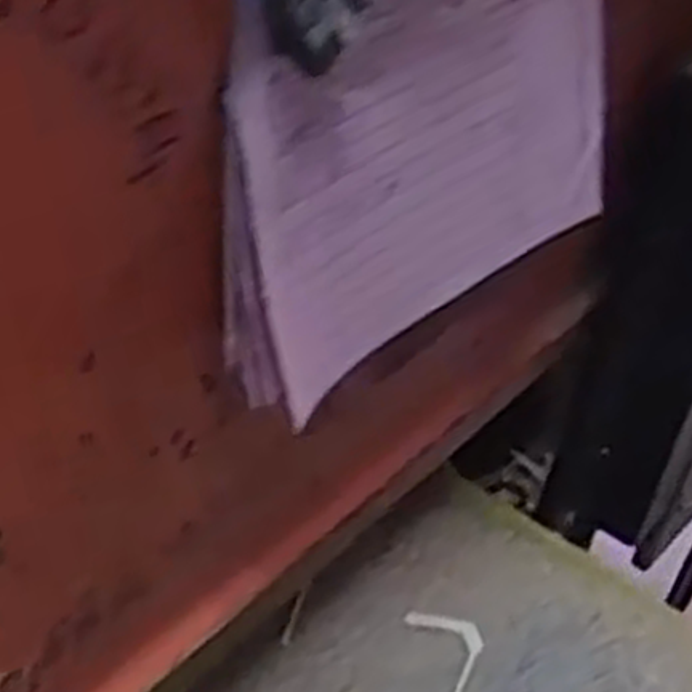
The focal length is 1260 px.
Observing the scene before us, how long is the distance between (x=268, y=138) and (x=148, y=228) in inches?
1.89

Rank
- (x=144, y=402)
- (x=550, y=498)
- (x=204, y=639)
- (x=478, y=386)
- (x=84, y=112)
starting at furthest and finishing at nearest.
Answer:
1. (x=550, y=498)
2. (x=478, y=386)
3. (x=204, y=639)
4. (x=144, y=402)
5. (x=84, y=112)

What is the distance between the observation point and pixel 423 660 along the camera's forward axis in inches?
25.52

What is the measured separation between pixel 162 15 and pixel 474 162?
19.2 centimetres

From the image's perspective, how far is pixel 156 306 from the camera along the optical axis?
396 mm

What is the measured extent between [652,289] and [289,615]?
27.3 cm

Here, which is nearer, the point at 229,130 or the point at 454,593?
the point at 229,130

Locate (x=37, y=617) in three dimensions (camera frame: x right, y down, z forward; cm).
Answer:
(-10.6, 9.3, 42.3)

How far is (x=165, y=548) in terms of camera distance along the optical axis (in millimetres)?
472

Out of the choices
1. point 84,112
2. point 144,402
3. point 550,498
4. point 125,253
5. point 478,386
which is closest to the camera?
point 84,112

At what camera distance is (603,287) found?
0.725 metres

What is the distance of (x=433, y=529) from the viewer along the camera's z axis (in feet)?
2.380

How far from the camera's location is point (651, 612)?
68.6 centimetres

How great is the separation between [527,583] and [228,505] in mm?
259

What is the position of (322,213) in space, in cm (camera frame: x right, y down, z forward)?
(-0.8, -4.4, 42.5)

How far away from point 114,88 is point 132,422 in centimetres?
12.9

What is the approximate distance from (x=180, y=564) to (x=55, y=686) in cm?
6.9

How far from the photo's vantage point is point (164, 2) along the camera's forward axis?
332 millimetres

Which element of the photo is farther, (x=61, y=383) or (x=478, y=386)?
(x=478, y=386)

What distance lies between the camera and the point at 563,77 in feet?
1.731

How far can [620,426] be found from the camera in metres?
0.788

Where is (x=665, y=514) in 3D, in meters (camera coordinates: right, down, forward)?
(0.211, 0.112, 0.842)
